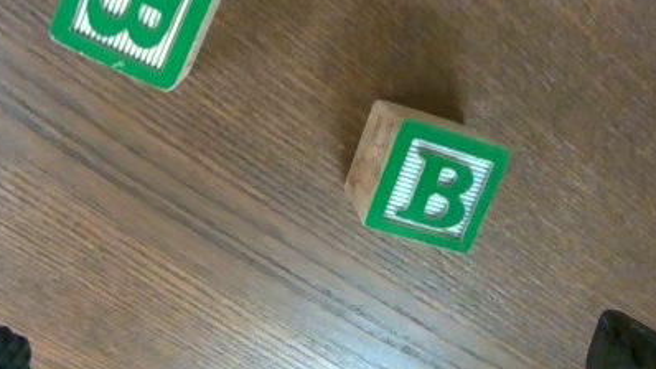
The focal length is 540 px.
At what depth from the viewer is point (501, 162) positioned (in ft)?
0.456

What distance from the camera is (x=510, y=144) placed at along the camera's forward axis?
17.0 cm

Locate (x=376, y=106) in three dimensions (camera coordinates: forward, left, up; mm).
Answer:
(153, -14, 22)

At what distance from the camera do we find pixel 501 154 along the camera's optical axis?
138 millimetres

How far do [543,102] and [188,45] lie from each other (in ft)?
0.355

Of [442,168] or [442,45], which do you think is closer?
[442,168]

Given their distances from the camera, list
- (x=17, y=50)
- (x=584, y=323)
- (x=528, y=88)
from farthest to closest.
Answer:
1. (x=584, y=323)
2. (x=528, y=88)
3. (x=17, y=50)

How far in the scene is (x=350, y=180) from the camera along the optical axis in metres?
0.162

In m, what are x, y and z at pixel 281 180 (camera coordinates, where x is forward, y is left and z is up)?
(0.164, 0.015, 0.001)

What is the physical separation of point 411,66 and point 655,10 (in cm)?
7.5

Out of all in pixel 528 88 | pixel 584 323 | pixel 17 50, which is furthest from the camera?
pixel 584 323

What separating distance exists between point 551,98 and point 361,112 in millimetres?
59

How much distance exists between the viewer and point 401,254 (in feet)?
0.579

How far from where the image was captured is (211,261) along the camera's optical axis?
169 millimetres

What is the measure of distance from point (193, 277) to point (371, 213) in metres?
0.066

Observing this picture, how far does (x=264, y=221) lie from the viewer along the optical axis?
0.167 meters

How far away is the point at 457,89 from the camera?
0.533 feet

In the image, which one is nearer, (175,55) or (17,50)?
(175,55)

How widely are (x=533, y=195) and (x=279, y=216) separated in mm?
82

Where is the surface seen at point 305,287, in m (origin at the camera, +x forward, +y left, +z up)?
(0.176, 0.008, -0.033)

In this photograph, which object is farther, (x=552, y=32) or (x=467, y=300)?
(x=467, y=300)

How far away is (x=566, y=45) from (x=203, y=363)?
0.502 feet

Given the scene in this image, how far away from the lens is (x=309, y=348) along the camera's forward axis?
18.3 centimetres
